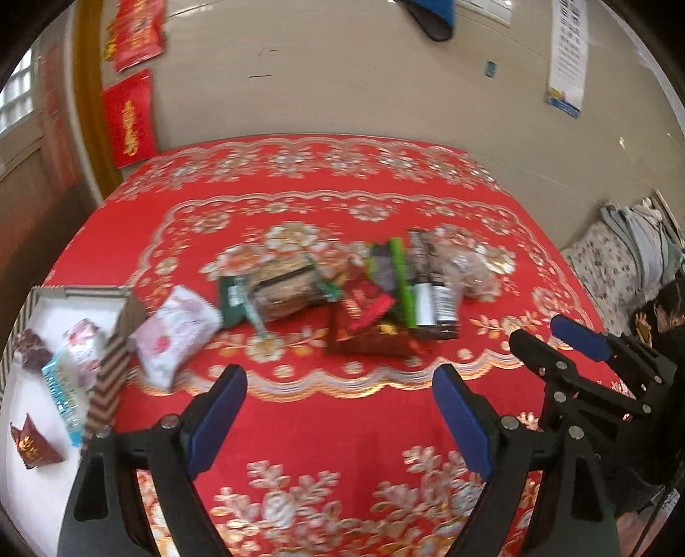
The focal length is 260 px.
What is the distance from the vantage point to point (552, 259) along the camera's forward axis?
0.305 m

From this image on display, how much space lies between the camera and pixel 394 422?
0.166m

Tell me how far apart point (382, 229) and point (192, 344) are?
0.238 metres

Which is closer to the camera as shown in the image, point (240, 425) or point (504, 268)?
point (240, 425)

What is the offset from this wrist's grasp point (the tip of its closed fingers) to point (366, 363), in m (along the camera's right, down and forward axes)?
(0.021, 0.017, 0.064)

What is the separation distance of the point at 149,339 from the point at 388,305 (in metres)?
0.183

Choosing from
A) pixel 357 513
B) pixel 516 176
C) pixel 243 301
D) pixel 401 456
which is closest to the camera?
pixel 357 513

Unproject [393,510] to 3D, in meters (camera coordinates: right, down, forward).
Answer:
(0.035, 0.139, 0.125)

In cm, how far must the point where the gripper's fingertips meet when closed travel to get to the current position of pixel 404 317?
6.7

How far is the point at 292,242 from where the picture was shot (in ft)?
0.905

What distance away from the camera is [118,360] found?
149 mm

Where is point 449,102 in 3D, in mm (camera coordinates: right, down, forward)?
(281, -487, 490)

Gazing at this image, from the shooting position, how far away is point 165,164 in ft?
1.417

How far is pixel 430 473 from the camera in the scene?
141 mm

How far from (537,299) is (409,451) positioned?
23.9 cm

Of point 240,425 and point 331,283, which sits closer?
point 240,425

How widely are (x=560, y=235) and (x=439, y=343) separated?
43.75 inches

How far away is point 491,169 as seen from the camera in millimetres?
630

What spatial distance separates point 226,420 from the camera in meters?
0.086

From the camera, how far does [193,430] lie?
0.065 metres

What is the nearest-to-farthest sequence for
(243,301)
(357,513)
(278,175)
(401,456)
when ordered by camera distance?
(357,513) < (401,456) < (243,301) < (278,175)

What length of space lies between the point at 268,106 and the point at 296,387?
0.610m

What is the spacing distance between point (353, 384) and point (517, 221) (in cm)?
39.3

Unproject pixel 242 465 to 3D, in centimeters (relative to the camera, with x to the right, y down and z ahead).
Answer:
(-6.3, 11.2, 13.7)

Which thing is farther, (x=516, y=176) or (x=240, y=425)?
(x=516, y=176)

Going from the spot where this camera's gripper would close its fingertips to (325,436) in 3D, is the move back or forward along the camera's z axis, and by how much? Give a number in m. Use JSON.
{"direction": "forward", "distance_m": 0.027}

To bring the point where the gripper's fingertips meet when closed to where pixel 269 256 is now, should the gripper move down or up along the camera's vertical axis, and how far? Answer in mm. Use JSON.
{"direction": "up", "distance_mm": 75}
